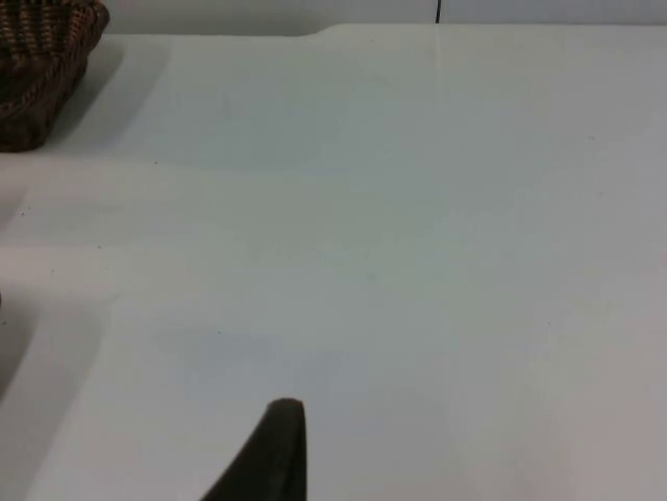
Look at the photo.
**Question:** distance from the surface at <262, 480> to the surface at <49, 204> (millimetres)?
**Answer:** Roughly 532 mm

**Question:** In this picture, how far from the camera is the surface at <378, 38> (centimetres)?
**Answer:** Roughly 71.6 cm

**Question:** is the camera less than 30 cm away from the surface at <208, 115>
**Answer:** No

